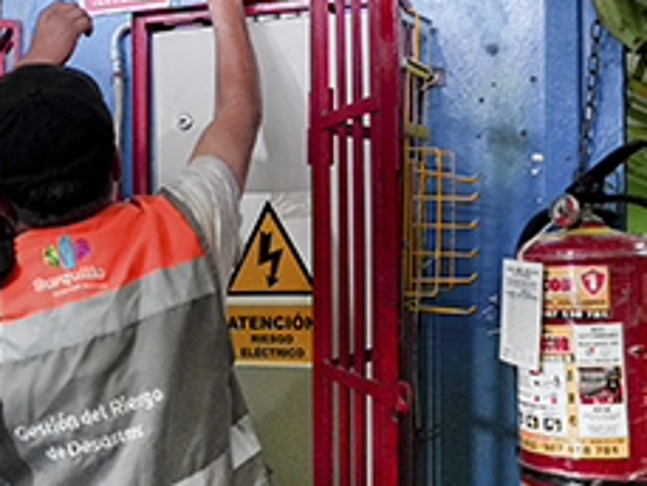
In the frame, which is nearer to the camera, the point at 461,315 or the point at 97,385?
the point at 97,385

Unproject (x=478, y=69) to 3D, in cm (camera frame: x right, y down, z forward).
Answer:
(32, -38, 207)

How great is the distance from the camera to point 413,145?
6.39 feet

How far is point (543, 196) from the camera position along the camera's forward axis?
194 centimetres

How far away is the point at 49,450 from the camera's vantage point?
1312 millimetres

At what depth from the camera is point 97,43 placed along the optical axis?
2250 millimetres

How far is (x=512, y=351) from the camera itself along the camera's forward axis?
1.48 metres

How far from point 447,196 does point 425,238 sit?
4.0 inches

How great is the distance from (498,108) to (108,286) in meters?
1.06

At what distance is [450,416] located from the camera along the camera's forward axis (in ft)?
6.72

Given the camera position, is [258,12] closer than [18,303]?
No

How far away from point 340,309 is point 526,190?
1.71ft

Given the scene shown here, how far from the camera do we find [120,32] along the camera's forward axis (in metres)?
2.13

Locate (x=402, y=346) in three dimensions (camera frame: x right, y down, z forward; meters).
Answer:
(0.14, 0.20, 1.82)

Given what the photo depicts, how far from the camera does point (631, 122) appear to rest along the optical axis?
270cm

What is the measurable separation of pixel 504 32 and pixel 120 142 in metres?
0.90

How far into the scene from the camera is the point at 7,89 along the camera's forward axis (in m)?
1.34

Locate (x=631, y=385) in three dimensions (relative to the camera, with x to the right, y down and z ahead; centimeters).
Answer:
(43, 21, 141)

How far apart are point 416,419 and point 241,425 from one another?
0.53m

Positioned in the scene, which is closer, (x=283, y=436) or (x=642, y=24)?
(x=642, y=24)

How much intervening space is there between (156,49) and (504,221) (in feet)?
2.80
